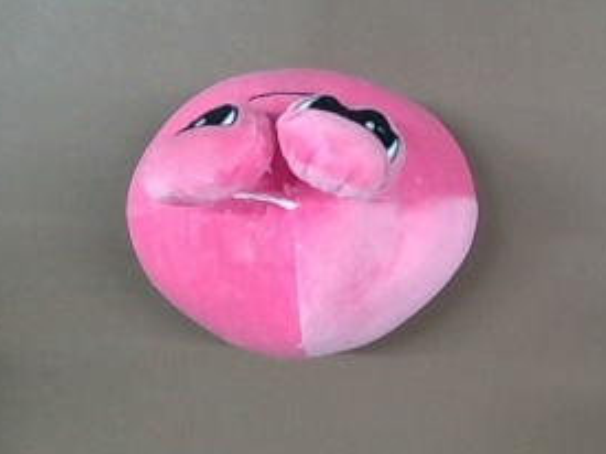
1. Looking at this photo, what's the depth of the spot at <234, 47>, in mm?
It's 535 mm away.
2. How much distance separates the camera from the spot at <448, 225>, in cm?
Depth: 44.6 cm.
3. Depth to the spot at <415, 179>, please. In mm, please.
The camera is 422 mm from the spot at <415, 179>.
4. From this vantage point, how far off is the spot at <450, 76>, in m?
Maybe 0.517 m.
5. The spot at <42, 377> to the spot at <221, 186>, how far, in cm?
Close to 28.1 cm.
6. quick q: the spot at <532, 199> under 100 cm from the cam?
Yes
